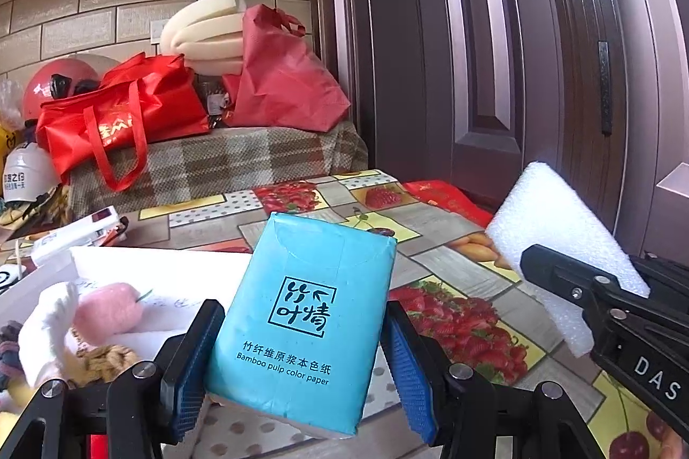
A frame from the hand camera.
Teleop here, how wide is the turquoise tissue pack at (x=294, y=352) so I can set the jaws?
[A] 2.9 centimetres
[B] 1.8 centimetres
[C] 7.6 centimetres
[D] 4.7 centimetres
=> [D]
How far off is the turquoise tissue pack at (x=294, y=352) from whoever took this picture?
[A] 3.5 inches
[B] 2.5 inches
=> [A]
